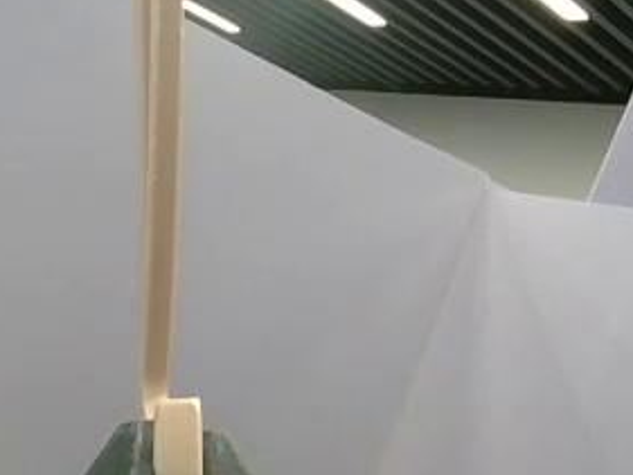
- estimated depth of the surface at (219, 127) (m): 0.93
- depth to the surface at (406, 25) (m): 3.97
- farther from camera (the surface at (595, 55) vs the surface at (93, 392)): surface at (595, 55)
- the surface at (278, 208) depth from viewpoint (m): 1.00
- the surface at (271, 1) distance from viewpoint (m): 4.02
- camera-to-surface at (516, 136) distance (m): 4.51
